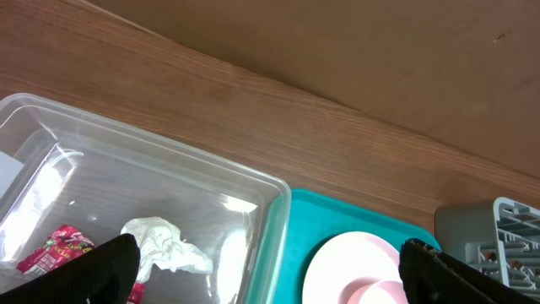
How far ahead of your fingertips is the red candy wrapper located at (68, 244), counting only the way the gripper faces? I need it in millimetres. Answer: 156 mm or so.
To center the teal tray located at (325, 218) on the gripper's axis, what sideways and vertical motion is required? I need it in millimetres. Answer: To line the gripper up with the teal tray located at (325, 218) in its own frame, it should move 86 mm to the right and 210 mm down.
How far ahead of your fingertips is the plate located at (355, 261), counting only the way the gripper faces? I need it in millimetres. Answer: 231 mm or so.
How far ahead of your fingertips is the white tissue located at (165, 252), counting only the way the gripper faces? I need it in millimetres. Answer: 160 mm or so.
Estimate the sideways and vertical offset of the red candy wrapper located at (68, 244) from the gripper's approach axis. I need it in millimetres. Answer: Shift 226 mm to the left and 154 mm down.
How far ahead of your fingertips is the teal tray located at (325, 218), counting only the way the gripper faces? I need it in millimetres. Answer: 271 mm or so.
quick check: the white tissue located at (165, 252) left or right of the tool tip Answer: Left, as far as I can tell.
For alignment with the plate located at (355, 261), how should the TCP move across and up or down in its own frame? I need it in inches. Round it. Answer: The sideways and vertical offset from the gripper's axis to the plate located at (355, 261) is 5 in to the right and 10 in down.
